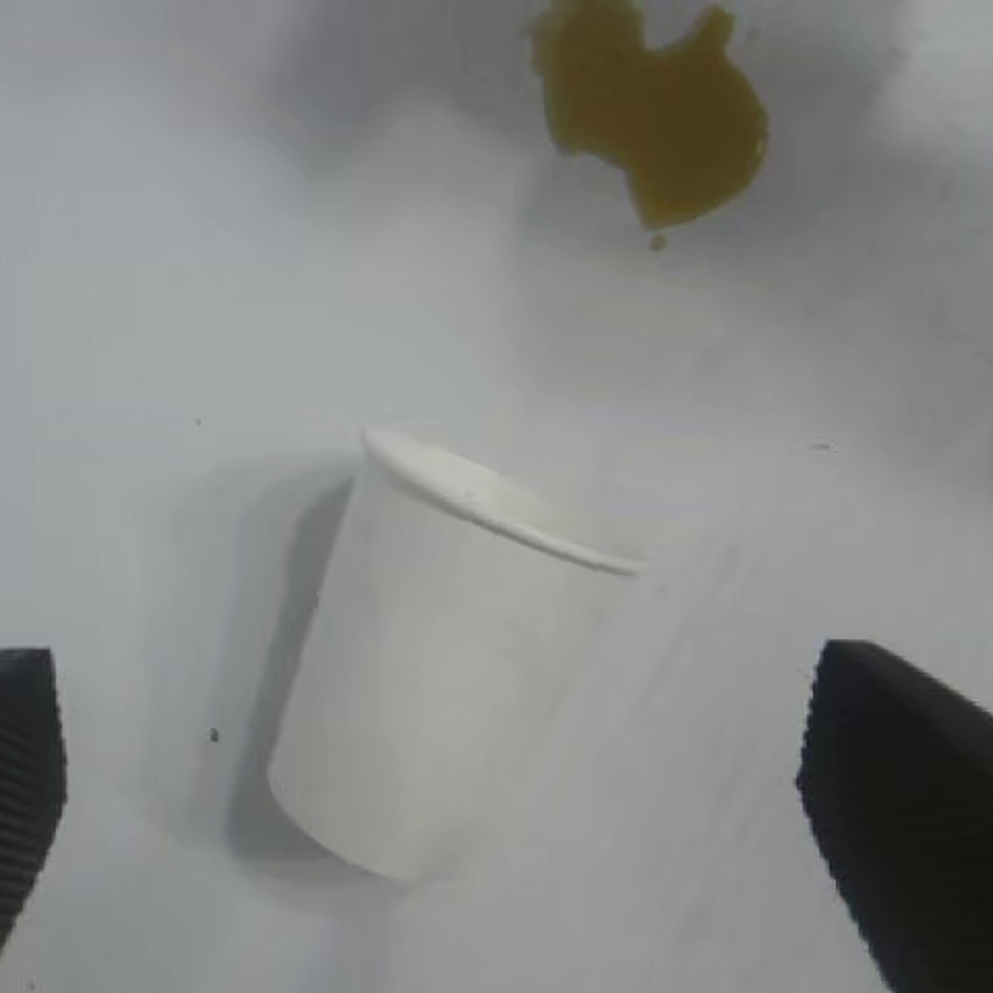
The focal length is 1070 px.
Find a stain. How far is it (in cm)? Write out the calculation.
Location: (673, 114)
Edges: (551, 128), (746, 80)
Apparent span = √((746 - 551)² + (128 - 80)²) = 201 px
Actual span ≈ 5.2 cm
Depth = focal length × actual span / apparent span = 1070 × 5.2 / 201 = 27.7 cm
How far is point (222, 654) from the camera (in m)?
0.28
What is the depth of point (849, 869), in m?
0.12
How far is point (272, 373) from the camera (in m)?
0.28
